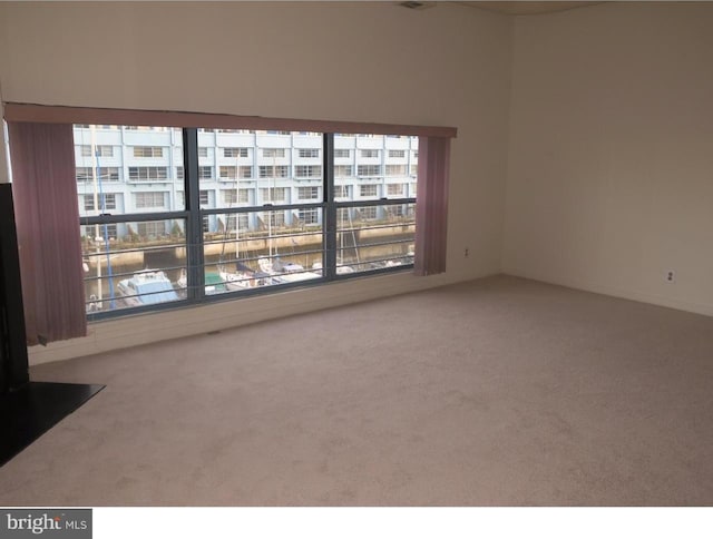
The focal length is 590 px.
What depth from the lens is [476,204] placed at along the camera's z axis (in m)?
6.42

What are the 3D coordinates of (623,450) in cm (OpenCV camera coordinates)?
(128, 87, 284)

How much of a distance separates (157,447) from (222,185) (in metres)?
2.48

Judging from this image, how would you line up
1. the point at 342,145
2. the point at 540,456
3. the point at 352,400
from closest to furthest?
the point at 540,456
the point at 352,400
the point at 342,145

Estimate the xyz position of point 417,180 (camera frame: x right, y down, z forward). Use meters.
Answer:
(0.60, -0.88, 5.83)

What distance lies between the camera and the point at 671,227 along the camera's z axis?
17.8ft

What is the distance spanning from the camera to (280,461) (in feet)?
8.95

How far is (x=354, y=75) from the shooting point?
5.14 metres

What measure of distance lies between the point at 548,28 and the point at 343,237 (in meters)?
3.05

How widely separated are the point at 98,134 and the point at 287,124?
1.41m

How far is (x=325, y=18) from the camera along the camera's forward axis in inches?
192

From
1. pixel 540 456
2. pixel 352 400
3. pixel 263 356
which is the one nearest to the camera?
pixel 540 456

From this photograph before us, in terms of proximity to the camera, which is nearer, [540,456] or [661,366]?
[540,456]

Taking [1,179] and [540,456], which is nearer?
[540,456]

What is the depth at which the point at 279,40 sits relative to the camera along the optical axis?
4.63m

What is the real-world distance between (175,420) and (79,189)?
6.34ft

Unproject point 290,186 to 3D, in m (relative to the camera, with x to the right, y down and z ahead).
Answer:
(-0.58, -0.73, 5.18)

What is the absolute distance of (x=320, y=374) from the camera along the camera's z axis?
12.3 ft

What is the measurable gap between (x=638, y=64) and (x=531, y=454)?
421 centimetres

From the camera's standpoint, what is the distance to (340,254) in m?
5.62

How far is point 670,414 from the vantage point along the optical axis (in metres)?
3.22

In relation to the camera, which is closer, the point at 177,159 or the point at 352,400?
the point at 352,400

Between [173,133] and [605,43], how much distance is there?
161 inches
